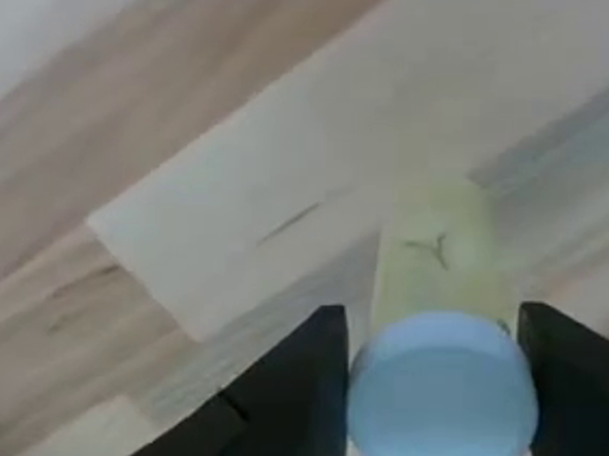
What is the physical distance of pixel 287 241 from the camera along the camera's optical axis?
6.94 inches

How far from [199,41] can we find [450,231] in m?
0.07

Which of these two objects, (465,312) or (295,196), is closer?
(465,312)

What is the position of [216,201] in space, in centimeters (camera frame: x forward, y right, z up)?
(17.4, -2.1, 0.7)

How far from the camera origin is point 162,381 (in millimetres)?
200

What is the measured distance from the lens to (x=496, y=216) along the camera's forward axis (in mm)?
166

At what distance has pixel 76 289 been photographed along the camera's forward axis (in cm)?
19.0

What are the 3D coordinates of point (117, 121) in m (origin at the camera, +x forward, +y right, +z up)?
(0.168, -0.044, 0.025)

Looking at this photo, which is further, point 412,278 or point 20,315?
point 20,315

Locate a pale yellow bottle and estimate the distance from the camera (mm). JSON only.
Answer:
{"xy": [440, 371], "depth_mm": 87}

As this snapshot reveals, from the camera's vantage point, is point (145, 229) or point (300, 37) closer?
point (300, 37)

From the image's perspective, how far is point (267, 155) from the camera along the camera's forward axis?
0.548 feet

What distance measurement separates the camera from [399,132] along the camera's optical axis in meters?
0.16

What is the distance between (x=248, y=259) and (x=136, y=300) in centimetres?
3.3

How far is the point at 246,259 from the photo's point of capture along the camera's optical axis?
0.18m

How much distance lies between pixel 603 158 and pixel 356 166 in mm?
58

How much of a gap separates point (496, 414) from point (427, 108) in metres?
0.09

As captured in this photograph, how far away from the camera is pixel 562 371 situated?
0.271 ft
